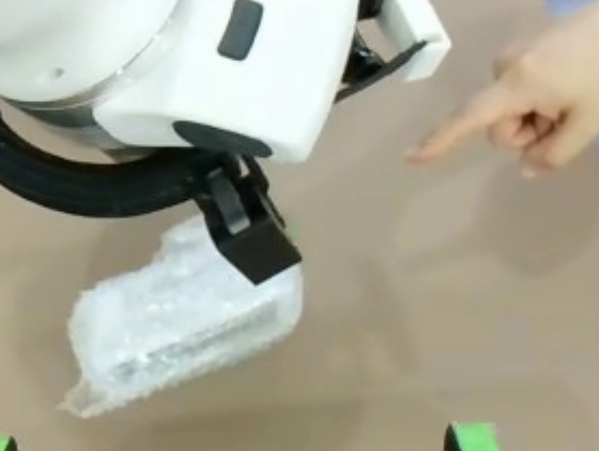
> Has the spot at pixel (505, 447) got more than 0.4 m of space between it and the camera? (yes/no)
Yes
> Has the spot at pixel (347, 294) got more than 0.3 m of space between it and the camera? (yes/no)
Yes
> Has the spot at pixel (20, 335) got more than 0.3 m of space between it and the camera? (yes/no)
Yes
